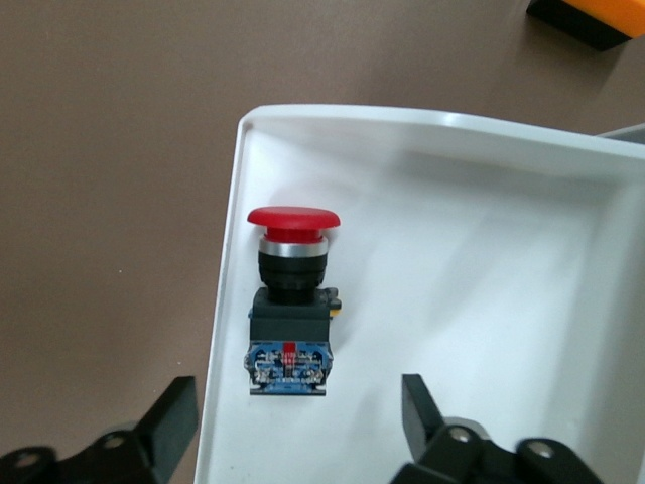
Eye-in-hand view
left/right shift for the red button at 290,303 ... 4 mm to the left
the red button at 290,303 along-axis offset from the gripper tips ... 5 mm
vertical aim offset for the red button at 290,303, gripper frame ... 34 mm up
